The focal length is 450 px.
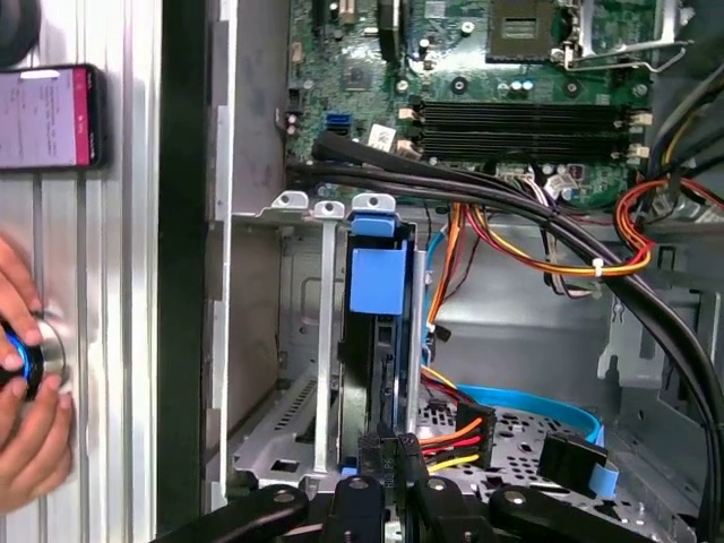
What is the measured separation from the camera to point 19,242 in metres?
0.37

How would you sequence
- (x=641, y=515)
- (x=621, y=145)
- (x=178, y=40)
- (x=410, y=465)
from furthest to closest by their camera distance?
(x=621, y=145) → (x=641, y=515) → (x=178, y=40) → (x=410, y=465)

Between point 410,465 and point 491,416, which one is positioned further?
point 491,416

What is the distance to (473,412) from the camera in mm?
184

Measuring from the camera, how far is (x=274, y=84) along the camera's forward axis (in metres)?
0.30

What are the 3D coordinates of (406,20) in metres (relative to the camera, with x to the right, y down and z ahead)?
(0.027, -0.158, 0.274)

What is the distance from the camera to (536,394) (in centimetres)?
33.4

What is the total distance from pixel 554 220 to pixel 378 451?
170 mm

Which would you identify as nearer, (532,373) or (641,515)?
(641,515)

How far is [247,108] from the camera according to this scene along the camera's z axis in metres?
0.26

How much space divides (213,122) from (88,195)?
25.1 cm

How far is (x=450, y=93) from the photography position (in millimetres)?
309

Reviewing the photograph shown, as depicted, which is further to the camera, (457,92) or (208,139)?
(457,92)

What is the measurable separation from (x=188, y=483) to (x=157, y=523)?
0.88 inches

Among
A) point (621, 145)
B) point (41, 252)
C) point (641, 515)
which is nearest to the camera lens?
point (641, 515)

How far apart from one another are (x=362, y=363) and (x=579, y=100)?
0.24m

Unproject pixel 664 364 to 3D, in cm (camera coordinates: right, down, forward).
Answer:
(18.3, 5.4, 26.8)

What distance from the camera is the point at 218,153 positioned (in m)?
0.17

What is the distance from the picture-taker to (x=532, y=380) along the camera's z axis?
1.096ft

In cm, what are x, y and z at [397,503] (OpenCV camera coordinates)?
(1.0, 6.6, 12.9)

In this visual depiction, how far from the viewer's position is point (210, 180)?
0.566 ft

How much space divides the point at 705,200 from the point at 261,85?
0.28 metres

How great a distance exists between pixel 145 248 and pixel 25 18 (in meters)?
0.20
